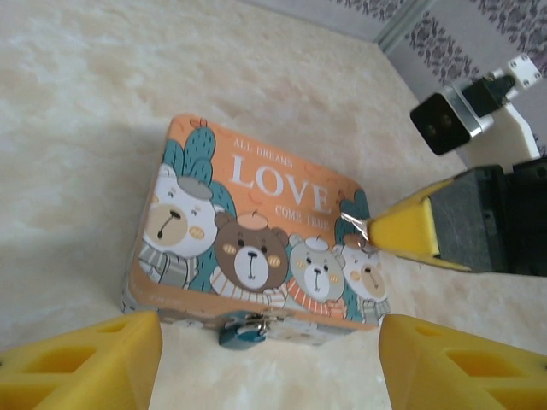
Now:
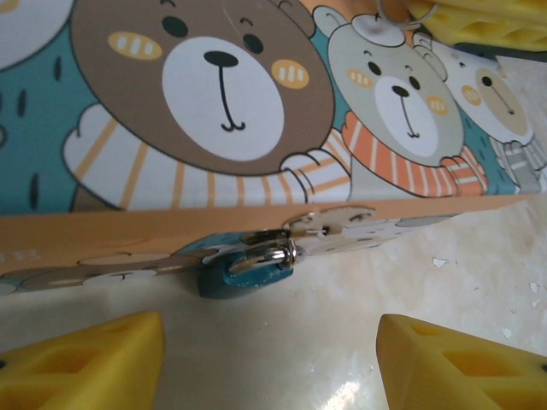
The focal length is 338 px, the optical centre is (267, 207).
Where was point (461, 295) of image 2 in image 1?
[350, 349]
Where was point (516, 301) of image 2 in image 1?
hidden
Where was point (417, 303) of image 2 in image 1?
[318, 346]
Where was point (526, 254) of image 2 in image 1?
hidden
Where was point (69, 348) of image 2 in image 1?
on the gripper
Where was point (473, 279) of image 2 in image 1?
[361, 341]
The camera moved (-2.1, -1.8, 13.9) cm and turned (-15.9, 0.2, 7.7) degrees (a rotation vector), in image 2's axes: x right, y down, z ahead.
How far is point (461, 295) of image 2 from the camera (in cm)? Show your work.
Same point in image 1: (350, 349)
Lens distortion: small
Without the rotation = (350, 349) rotated by (15.9, -0.2, -7.7) degrees = (354, 237)
Disparity in x = 354 - 461 = -107 px
Pixels from centre = 354 - 267 = 87 px
Depth = (focal length × move right - pixels from centre × move ahead) / disparity = (338 × (-2.1) - 87 × 13.9) / (-107) = (-709.8 - 1209.3) / (-107) = -1919.1 / (-107) = 17.9 cm
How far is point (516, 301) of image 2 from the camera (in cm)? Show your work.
Same point in image 1: hidden, so can't triangulate
Depth ≈ 19.3 cm
